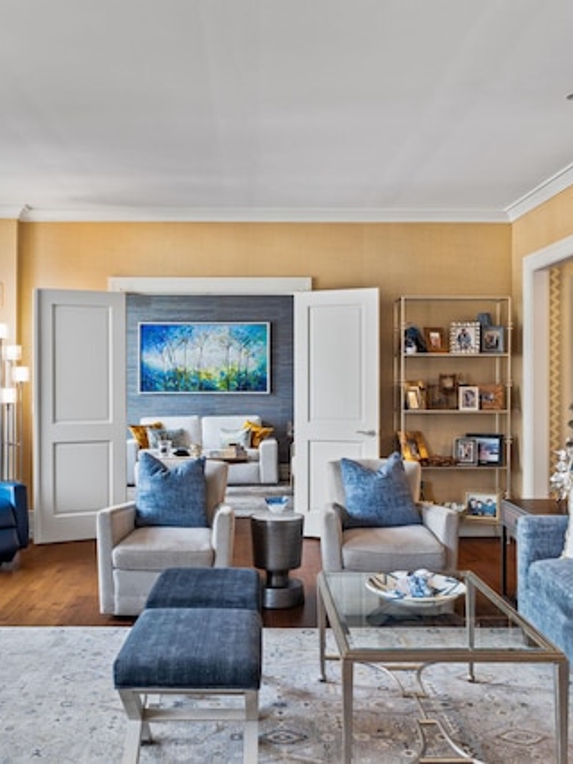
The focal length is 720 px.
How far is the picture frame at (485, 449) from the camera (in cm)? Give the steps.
Endpoints: (464, 437), (504, 437)
Actual span ~ 33.7 cm
Span in pixels = 504 - 464 = 40 px
Distance from the camera = focal length * actual span / span in pixels = 720 * 33.7 / 40 = 606.6 cm
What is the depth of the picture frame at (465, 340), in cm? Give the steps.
Endpoints: (465, 321), (465, 355)
Actual span ~ 28.7 cm
Span in pixels = 355 - 321 = 34 px
Distance from the camera = focal length * actual span / span in pixels = 720 * 28.7 / 34 = 607.8 cm
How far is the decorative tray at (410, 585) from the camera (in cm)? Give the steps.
Endpoints: (366, 587), (466, 587)
Actual span ~ 40.4 cm
Span in pixels = 466 - 366 = 100 px
Distance from the camera = focal length * actual span / span in pixels = 720 * 40.4 / 100 = 290.9 cm
